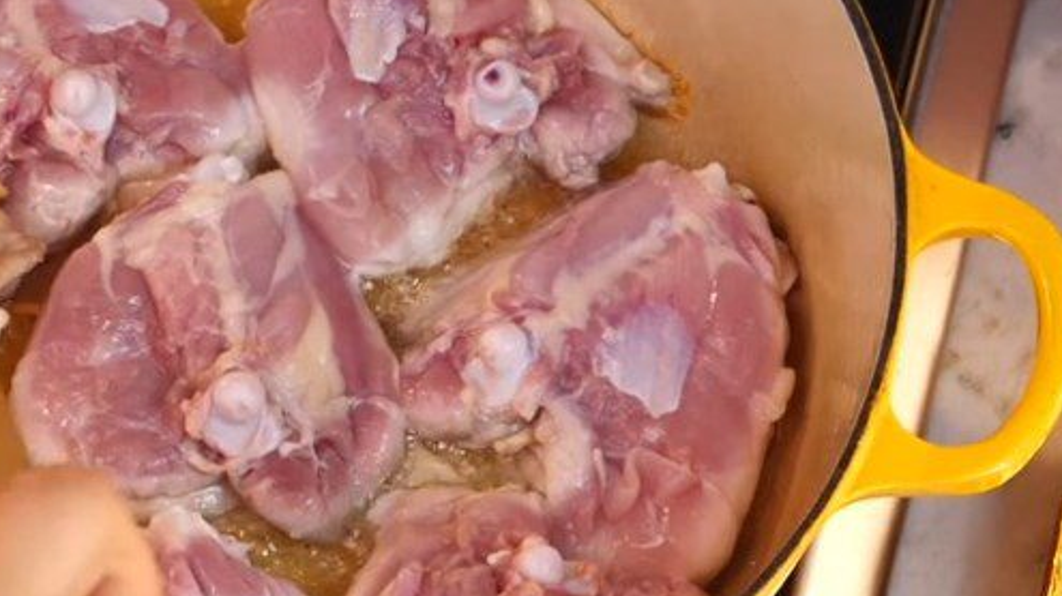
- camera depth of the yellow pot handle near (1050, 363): 72.4 cm.
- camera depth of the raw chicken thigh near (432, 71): 86.8 cm.
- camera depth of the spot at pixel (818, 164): 81.6 cm.
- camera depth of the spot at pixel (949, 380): 79.9 cm.
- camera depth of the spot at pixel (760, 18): 83.2 cm.
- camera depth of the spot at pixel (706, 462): 80.3 cm.
